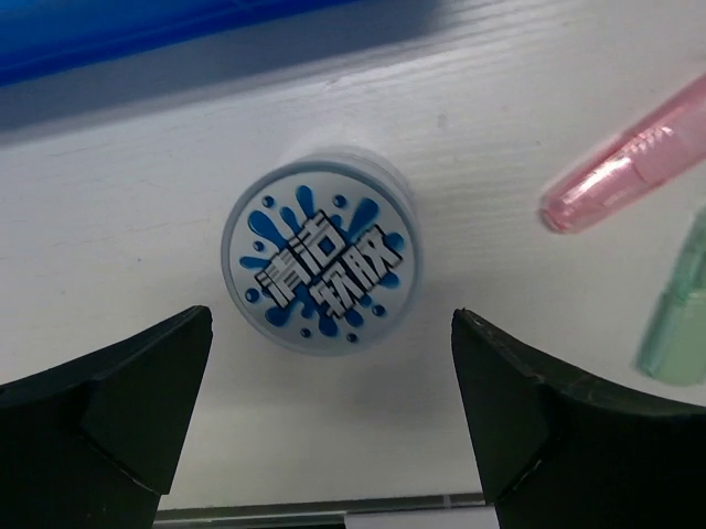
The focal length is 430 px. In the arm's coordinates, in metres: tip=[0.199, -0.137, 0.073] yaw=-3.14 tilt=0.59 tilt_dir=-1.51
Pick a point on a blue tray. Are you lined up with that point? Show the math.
Blue tray: pixel (47, 35)
Spot straight below the gripper: (329, 317)
Error right in the image: about -0.102 m
Error up in the image: about 0.095 m
Image right, in the arm's axes = (cos(yaw), sin(yaw)) = (cos(-3.14), sin(-3.14)) = (-1.000, -0.002)
Image up, in the arm's axes = (-sin(yaw), cos(yaw)) = (0.002, -1.000)
Move = error right * image right + error up * image up = -0.102 * (-1.000, -0.002) + 0.095 * (0.002, -1.000) = (0.102, -0.095) m
New position = tip + move = (0.199, -0.137) + (0.102, -0.095) = (0.301, -0.232) m
Length of the move = sqrt(0.102^2 + (-0.095)^2) = 0.139 m
Lined up (within 0.02 m)? 0.139 >= 0.02, so no
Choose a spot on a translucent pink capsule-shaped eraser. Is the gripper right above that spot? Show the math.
Translucent pink capsule-shaped eraser: pixel (665, 143)
Spot straight below the gripper: (329, 317)
Error right in the image: about 0.136 m
Error up in the image: about 0.057 m
Image right, in the arm's axes = (cos(yaw), sin(yaw)) = (cos(-3.14), sin(-3.14)) = (-1.000, -0.002)
Image up, in the arm's axes = (-sin(yaw), cos(yaw)) = (0.002, -1.000)
Move = error right * image right + error up * image up = 0.136 * (-1.000, -0.002) + 0.057 * (0.002, -1.000) = (-0.136, -0.057) m
New position = tip + move = (0.199, -0.137) + (-0.136, -0.057) = (0.063, -0.194) m
Length of the move = sqrt((-0.136)^2 + (-0.057)^2) = 0.147 m
Lined up (within 0.02 m)? 0.147 >= 0.02, so no
